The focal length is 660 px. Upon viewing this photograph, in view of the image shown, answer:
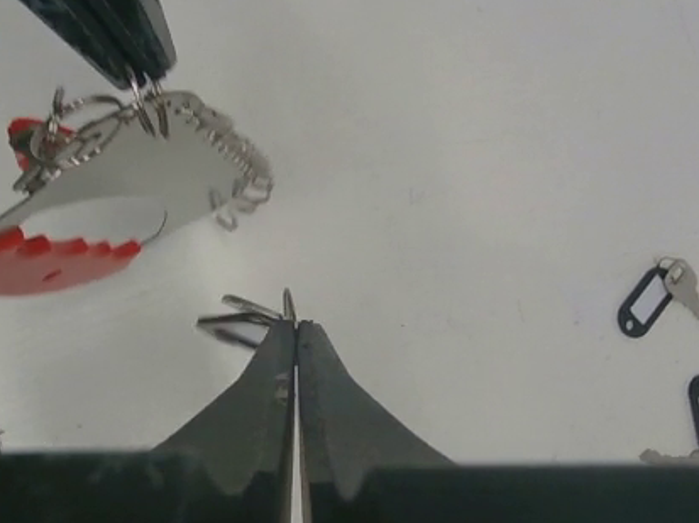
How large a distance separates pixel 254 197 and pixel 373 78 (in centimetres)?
9.4

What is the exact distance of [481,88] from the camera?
0.375 metres

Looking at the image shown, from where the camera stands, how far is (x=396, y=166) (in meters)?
0.353

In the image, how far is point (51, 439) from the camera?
0.936 ft

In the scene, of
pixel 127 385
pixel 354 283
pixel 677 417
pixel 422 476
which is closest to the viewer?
pixel 422 476

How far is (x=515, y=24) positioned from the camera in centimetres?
38.7

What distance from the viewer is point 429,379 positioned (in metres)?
0.347

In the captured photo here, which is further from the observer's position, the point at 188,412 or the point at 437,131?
the point at 437,131

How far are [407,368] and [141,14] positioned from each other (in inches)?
10.12

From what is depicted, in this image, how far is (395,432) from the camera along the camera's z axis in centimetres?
8.7

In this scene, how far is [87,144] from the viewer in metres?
0.143

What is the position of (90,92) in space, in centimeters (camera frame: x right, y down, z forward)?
(-12.3, -8.1, 30.5)

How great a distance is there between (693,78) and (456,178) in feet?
0.595

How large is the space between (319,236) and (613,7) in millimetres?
238

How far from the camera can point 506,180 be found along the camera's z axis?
374mm

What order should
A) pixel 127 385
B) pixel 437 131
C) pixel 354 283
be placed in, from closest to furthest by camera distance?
pixel 127 385
pixel 354 283
pixel 437 131

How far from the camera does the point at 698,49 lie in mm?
429

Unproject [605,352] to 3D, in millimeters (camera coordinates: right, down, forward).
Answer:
(144, 52, 383)

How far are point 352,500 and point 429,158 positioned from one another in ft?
1.081

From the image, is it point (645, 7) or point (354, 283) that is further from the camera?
point (645, 7)

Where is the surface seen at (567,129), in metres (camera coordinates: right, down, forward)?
(0.126, -0.076, 0.391)

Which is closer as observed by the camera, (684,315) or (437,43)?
(437,43)

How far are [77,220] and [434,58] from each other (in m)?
0.208
